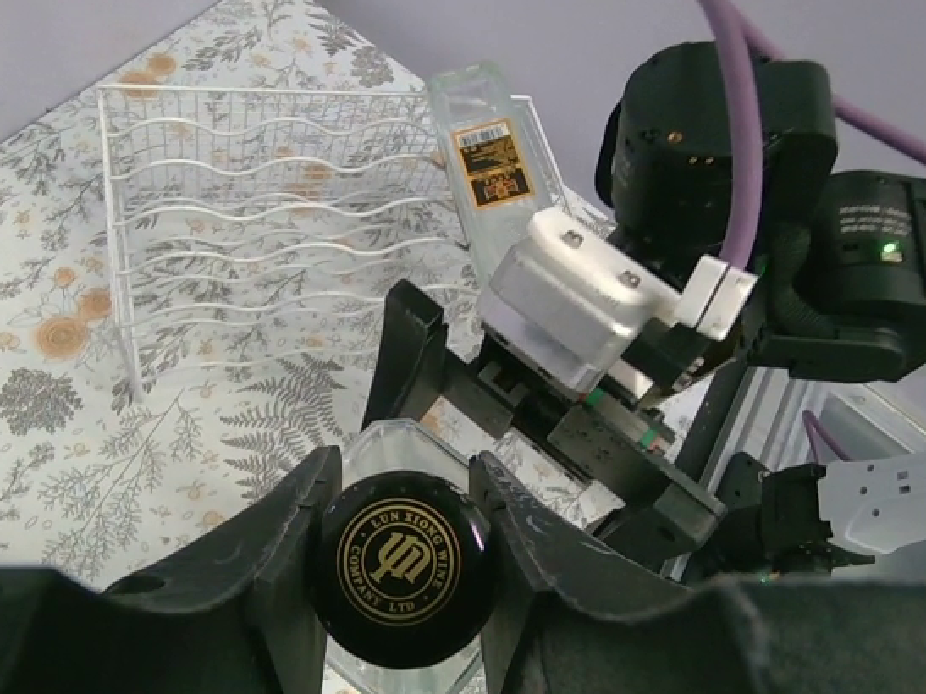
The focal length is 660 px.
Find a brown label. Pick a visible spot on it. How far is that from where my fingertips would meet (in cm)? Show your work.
Where the fingertips would meet: pixel (403, 461), depth ≈ 14.9 cm
Brown label: pixel (495, 166), depth ≈ 49.3 cm
Forward = object depth − fingertip depth = 49.3 − 14.9 = 34.4 cm
Right of the fingertips ≈ 6.4 cm
Down from the fingertips ≈ -17.5 cm
Total distance = √(forward² + right² + down²) = √(34.4² + 6.4² + (-17.5)²) = 39.1 cm
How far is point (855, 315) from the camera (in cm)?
25.4
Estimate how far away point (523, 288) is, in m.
0.19
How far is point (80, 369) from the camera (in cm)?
54.8
